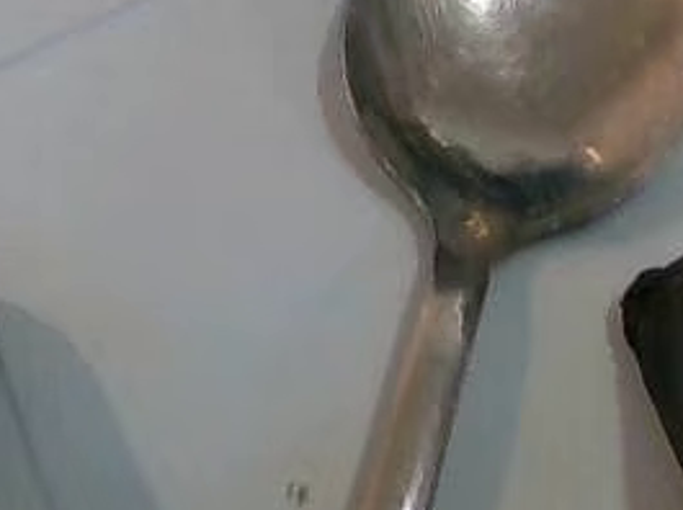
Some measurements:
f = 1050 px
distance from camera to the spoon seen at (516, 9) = 11 centimeters
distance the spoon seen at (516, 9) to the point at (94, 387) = 6 centimeters
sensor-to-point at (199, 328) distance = 11 centimeters
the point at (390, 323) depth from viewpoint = 11 centimeters
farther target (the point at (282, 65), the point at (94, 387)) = The point at (282, 65)
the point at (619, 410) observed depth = 11 centimeters
